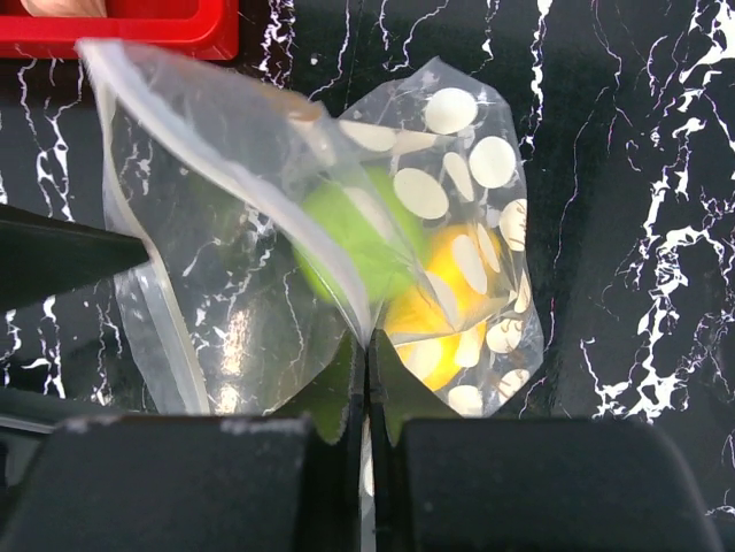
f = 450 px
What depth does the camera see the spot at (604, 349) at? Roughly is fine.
approx. 34 cm

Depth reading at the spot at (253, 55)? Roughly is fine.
approx. 32 cm

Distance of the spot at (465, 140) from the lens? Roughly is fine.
approx. 32 cm

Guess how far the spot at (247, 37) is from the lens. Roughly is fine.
approx. 32 cm

